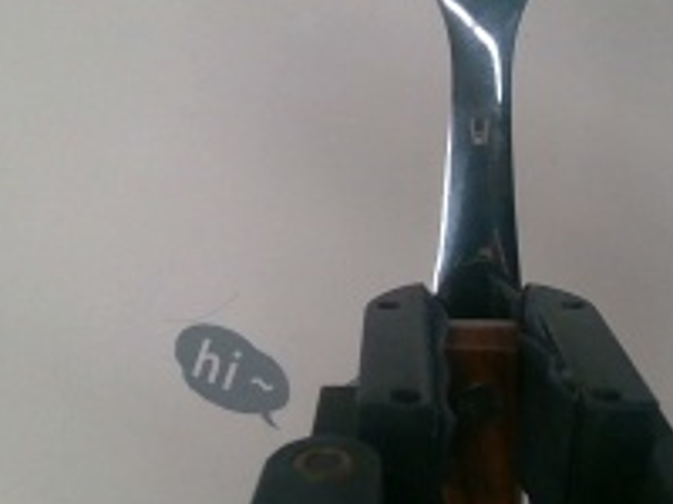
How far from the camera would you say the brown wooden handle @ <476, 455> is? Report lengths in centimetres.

8.3

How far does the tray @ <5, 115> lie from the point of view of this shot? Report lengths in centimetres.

20.9

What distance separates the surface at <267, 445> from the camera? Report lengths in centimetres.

18.3

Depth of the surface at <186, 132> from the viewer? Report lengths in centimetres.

19.3

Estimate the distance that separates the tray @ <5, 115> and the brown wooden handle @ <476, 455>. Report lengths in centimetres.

17.4

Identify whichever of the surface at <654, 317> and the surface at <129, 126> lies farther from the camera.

surface at <129, 126>

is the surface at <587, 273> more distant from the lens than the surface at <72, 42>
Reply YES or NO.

NO

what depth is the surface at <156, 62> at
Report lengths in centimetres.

19.7

